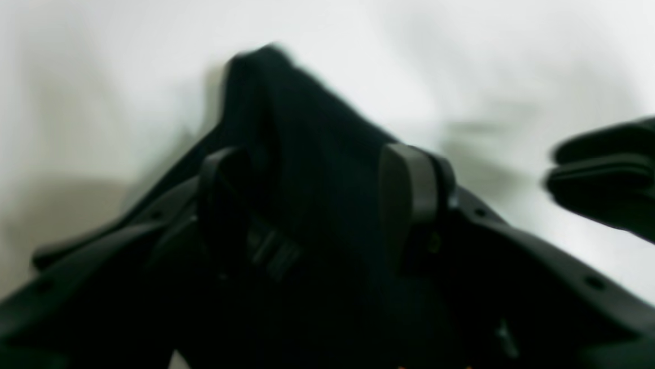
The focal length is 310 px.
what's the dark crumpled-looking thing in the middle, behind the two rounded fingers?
It looks like a piece of black fabric, possibly a garment, lying folded or bunched up.
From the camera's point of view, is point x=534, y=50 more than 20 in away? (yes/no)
No.
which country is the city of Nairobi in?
Nairobi is in Kenya.
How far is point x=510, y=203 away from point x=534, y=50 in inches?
4.5 in.
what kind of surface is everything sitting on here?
It's a plain, pale whitish surface with some soft shadows on it.
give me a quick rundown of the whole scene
A wrist-camera view shows two dark, rounded gripper fingers reaching in from the bottom over what looks like bunched black cloth on a pale surface. Another black item, blurry and partly cut off, sits at the right edge. The image is soft, so fine details are hard to make out.
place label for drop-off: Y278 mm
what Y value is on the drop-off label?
Y278 mm
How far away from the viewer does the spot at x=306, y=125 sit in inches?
6.8 in.
